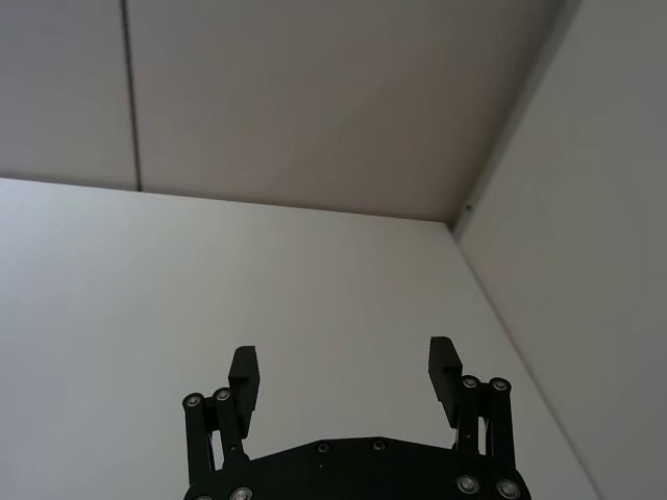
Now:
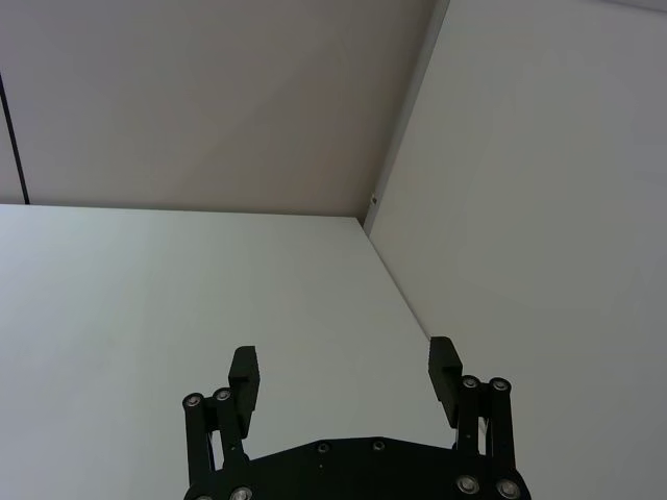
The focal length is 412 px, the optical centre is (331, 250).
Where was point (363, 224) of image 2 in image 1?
[452, 230]
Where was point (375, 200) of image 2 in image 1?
[470, 207]
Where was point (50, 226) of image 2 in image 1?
[158, 212]
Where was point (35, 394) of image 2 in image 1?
[148, 372]
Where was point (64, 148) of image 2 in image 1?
[175, 139]
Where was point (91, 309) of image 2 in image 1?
[194, 296]
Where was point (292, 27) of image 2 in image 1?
[405, 26]
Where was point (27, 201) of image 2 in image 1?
[139, 187]
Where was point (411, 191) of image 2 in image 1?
[513, 201]
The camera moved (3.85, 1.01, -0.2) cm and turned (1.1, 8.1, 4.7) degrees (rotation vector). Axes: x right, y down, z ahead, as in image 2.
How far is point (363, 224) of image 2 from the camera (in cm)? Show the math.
Same point in image 1: (452, 230)
Lens distortion: small
With the camera's turn undone = (452, 230) rotated by (-1.1, -8.1, -4.7) degrees = (389, 231)
Shift in x = 389 − 363 = 26 px
Pixels from centre = 389 − 331 = 58 px
Depth = (focal length × move right − pixels from centre × move ahead) ÷ shift = (412 × 3.85 − 58 × (-0.2)) ÷ 26 = (1586.2 − (-11.6)) ÷ 26 = 1597.8 ÷ 26 = 61.5 cm
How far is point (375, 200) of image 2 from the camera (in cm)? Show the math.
Same point in image 1: (470, 207)
Lens distortion: small
With the camera's turn undone = (470, 207) rotated by (-1.1, -8.1, -4.7) degrees = (404, 208)
Shift in x = 404 − 375 = 29 px
Pixels from centre = 404 − 331 = 73 px
Depth = (focal length × move right − pixels from centre × move ahead) ÷ shift = (412 × 3.85 − 73 × (-0.2)) ÷ 29 = (1586.2 − (-14.6)) ÷ 29 = 1600.8 ÷ 29 = 55.2 cm
